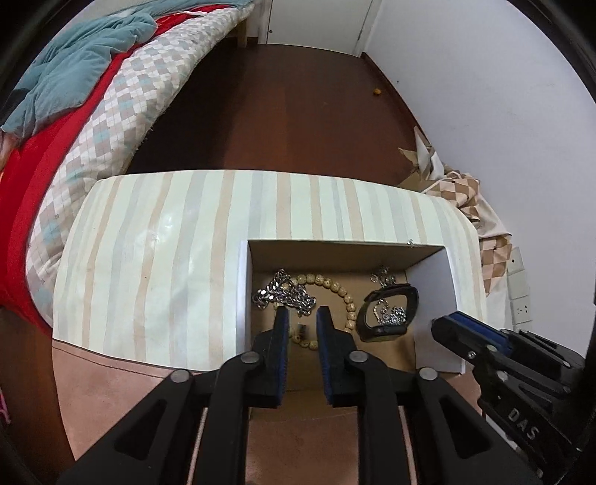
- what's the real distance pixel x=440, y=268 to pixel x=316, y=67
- 169.9 cm.
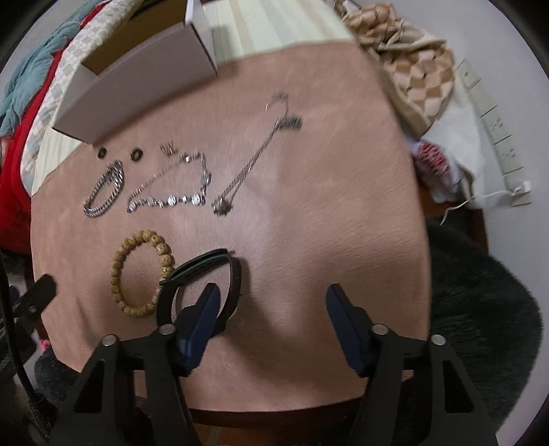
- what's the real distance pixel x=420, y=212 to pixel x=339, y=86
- 12.2 cm.
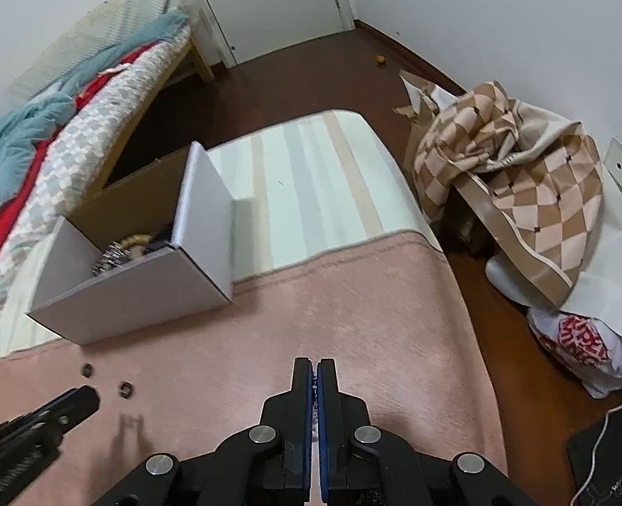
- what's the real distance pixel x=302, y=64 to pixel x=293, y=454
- 197.0 cm.
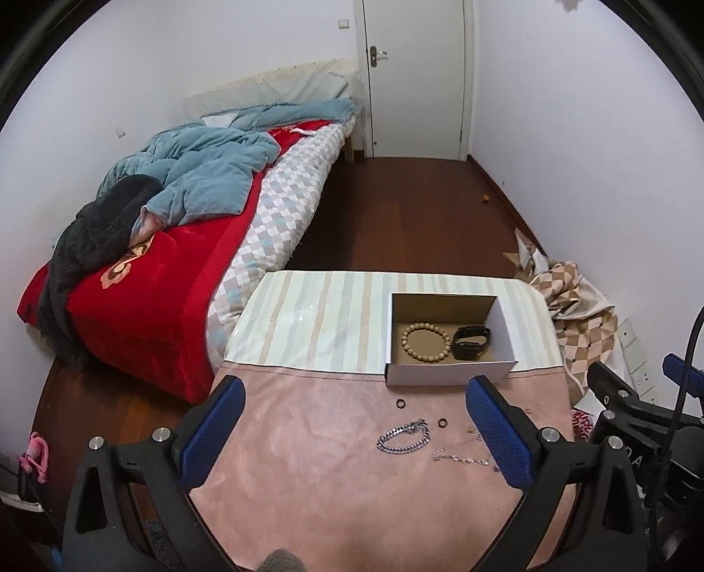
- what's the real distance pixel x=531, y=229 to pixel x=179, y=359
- 162.9 cm.
